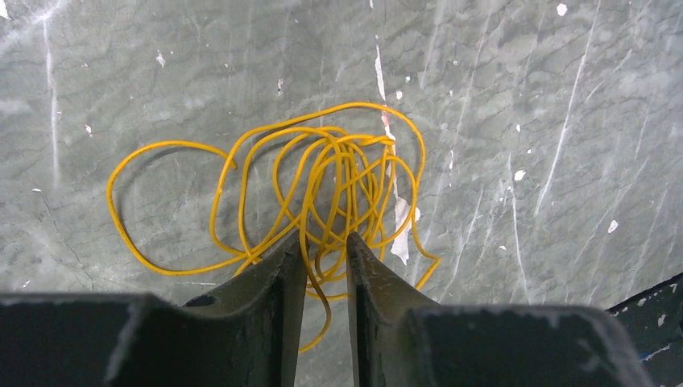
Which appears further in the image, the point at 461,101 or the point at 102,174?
the point at 461,101

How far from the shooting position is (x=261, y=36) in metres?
0.144

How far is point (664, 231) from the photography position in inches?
10.92

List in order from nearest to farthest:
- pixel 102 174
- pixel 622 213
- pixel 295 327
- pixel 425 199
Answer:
1. pixel 295 327
2. pixel 102 174
3. pixel 425 199
4. pixel 622 213

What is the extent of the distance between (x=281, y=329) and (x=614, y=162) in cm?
26.0

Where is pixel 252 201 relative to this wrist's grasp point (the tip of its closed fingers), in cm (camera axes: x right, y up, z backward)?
(-3.4, 1.5, -1.0)

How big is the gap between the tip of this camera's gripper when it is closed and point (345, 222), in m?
0.028

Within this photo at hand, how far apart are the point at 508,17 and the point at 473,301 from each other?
16.7 cm

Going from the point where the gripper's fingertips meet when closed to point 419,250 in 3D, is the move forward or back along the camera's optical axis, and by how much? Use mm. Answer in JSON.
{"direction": "forward", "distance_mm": 49}

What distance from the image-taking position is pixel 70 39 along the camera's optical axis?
4.85 inches

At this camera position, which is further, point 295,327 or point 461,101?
point 461,101

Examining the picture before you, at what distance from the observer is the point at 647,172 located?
0.253 meters

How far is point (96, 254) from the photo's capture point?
142 millimetres

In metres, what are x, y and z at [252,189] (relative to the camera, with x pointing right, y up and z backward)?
(-0.040, 0.003, -0.158)

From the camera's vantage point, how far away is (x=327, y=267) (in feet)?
0.589

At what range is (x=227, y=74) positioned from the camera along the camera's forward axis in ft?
0.471

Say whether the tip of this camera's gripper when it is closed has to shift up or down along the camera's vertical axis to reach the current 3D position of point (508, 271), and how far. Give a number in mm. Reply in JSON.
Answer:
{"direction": "down", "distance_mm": 32}

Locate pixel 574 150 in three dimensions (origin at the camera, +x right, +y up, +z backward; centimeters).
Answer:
(15.1, 2.9, -22.2)

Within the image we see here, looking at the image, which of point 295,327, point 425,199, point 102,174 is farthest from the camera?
point 425,199

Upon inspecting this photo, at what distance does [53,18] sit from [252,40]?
68 millimetres

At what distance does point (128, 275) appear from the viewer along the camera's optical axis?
0.148 meters

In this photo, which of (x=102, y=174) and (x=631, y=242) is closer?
(x=102, y=174)

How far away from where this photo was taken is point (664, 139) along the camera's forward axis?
9.83 inches

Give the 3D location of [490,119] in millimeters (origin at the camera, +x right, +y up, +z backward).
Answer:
(84, 42, -194)

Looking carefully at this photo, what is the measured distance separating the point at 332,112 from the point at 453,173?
79 millimetres

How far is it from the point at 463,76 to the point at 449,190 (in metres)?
0.061

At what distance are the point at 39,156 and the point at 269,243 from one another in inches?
3.68
